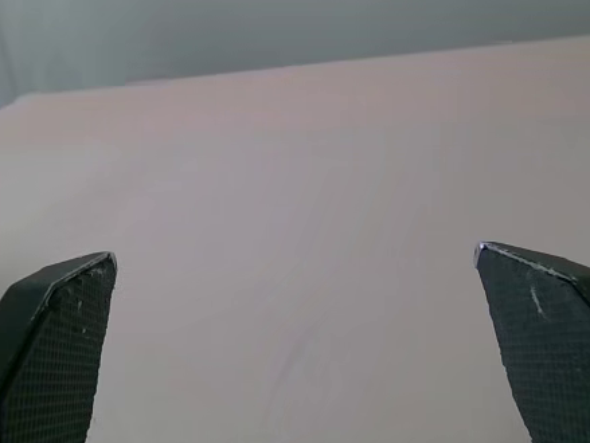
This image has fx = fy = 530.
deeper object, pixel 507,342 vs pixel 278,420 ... Pixel 278,420
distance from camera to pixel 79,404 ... 78 mm
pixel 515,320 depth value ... 92 mm
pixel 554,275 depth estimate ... 81 mm
